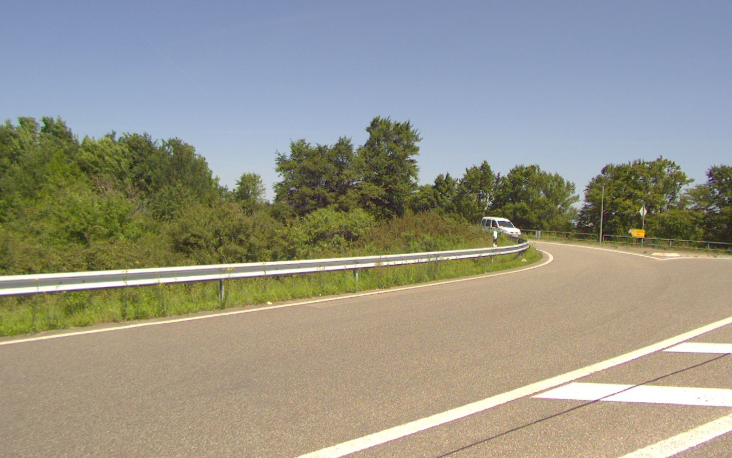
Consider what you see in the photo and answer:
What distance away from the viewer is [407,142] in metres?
46.0

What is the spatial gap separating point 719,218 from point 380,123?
31.1 metres

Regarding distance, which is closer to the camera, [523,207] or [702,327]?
[702,327]

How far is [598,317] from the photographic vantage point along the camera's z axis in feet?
28.3

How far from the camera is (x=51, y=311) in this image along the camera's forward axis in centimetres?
837

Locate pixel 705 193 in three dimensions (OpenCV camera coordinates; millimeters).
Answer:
(33724, -3425, 54244)

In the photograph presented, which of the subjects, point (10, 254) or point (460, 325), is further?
point (10, 254)

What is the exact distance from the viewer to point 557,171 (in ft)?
207

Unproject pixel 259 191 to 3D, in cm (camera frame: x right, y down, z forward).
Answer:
(-1577, -535, 7665)

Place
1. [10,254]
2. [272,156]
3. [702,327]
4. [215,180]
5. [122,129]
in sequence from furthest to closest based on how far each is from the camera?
[215,180]
[122,129]
[272,156]
[10,254]
[702,327]

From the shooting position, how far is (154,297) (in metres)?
10.0

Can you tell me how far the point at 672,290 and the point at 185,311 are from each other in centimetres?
1040

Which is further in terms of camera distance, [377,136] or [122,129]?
[122,129]

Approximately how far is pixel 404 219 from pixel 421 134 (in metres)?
18.1

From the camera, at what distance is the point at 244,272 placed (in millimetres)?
10654

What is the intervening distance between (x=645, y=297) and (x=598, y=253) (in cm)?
1389

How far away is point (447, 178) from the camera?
79100 millimetres

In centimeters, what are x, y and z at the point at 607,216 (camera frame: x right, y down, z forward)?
(2468, -127, 5528)

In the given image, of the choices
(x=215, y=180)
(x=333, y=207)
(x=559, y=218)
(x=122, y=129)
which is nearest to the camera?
(x=333, y=207)

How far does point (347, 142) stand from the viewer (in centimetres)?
4415

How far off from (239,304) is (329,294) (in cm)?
207

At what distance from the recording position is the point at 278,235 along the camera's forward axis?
15.5 meters

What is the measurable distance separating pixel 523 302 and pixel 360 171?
116ft
